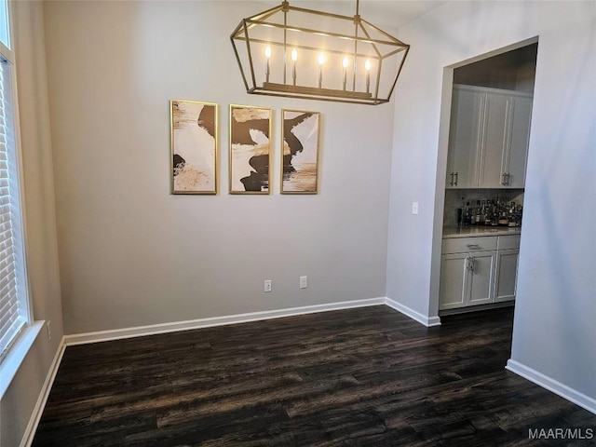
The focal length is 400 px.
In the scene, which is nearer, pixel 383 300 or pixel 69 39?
pixel 69 39

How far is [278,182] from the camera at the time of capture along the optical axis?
3.86 metres

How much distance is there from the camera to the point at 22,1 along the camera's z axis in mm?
2406

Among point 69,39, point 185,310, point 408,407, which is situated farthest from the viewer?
point 185,310

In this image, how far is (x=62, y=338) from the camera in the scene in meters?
3.24

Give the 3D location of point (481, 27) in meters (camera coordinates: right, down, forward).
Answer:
(1.47, -1.57, 3.17)

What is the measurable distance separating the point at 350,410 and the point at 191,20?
3268 mm

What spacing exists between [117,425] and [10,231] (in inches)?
49.4

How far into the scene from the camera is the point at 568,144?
102 inches

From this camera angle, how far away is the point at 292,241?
3.99 m

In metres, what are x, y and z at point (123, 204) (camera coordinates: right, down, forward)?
(-1.47, -0.16, 3.35)

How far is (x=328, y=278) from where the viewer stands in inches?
166

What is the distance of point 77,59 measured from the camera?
3105 millimetres

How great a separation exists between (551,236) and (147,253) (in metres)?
3.15

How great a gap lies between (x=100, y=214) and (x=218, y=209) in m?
0.98

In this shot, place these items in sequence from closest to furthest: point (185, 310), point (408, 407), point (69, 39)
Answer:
point (408, 407) → point (69, 39) → point (185, 310)

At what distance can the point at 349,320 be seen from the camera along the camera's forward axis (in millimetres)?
3969

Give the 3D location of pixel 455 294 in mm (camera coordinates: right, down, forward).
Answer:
(1621, 732, 4070)

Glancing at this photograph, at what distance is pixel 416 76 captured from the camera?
3.91m

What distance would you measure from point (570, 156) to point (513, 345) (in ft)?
4.70

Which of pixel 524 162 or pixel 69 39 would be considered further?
pixel 524 162

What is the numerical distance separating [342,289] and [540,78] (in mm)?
2601

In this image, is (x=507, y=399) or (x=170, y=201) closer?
(x=507, y=399)
